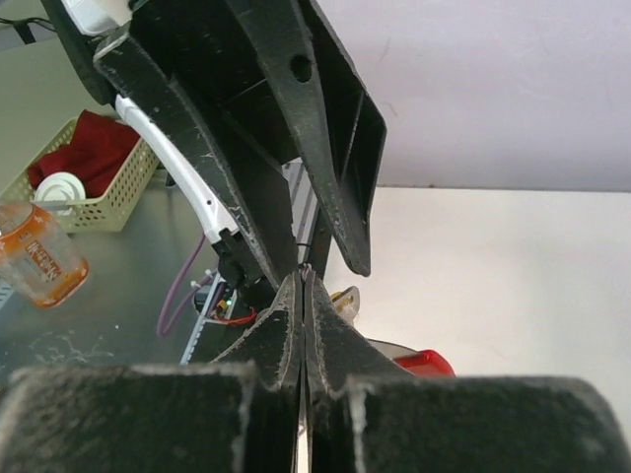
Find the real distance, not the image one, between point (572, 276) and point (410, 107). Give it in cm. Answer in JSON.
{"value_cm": 34.8}
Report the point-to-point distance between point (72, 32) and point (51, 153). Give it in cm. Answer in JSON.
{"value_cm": 45.5}
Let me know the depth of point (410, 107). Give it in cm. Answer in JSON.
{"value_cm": 69.7}
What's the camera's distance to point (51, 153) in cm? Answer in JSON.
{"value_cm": 79.3}
